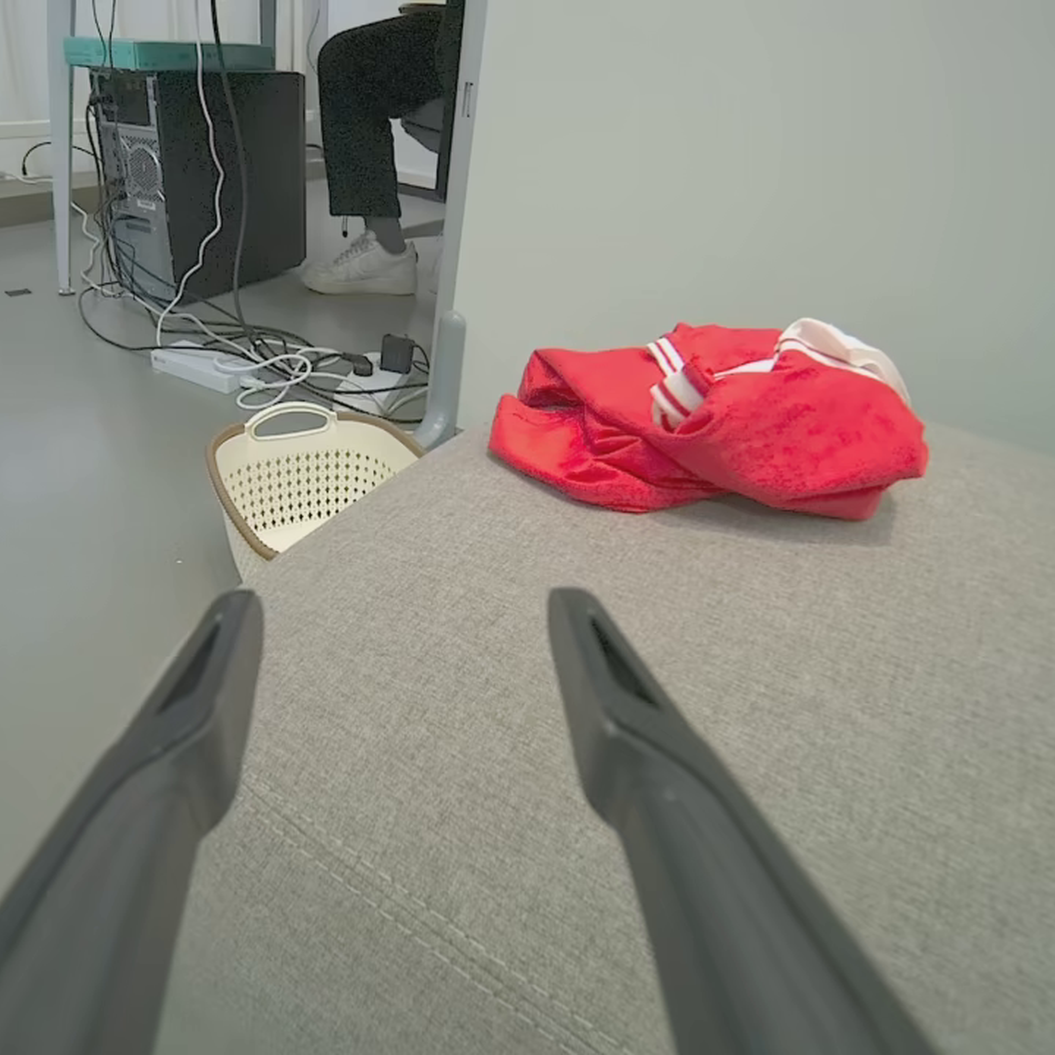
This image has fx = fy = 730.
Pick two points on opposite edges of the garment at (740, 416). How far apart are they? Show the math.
Physical span ~ 19.8 cm
Endpoints: (500, 407), (920, 423)
Apparent span = sqrt((920 - 500)**2 + (423 - 407)**2) = 420 px
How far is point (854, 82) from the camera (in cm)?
61.5
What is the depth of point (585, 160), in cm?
77.5
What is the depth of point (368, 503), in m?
0.364
